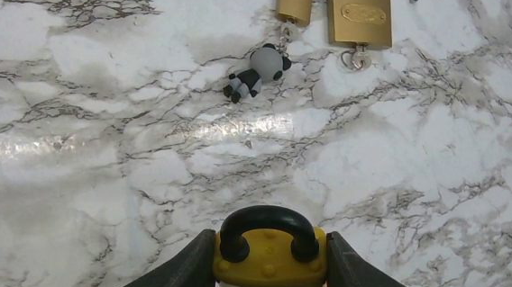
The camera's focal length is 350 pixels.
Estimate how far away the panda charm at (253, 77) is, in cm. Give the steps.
Physical size ≈ 5.3 cm
Edge pixels: (232, 99), (279, 52)
Apparent size = sqrt((279 - 232)^2 + (99 - 52)^2) = 66 px
Distance from the camera = focal length * physical size / apparent size = 350 * 5.3 / 66 = 28.1 cm
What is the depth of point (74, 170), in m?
0.24
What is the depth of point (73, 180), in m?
0.24
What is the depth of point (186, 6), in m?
0.27
